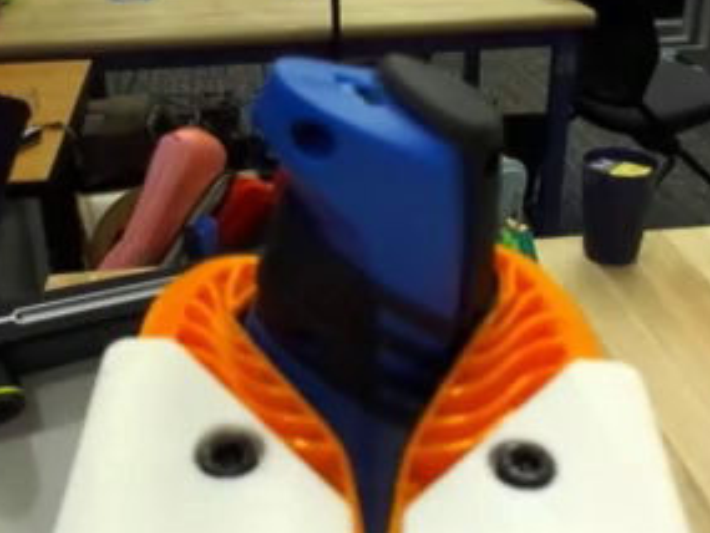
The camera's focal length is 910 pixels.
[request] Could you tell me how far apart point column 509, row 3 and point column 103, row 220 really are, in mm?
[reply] Around 1438 millimeters.
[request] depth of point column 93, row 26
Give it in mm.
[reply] Around 2145 millimeters.
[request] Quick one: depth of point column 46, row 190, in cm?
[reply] Around 136.7 centimeters.
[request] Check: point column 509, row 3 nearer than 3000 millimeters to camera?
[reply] Yes.
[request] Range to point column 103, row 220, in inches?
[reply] Around 44.0 inches.
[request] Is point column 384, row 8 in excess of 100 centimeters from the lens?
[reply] Yes.
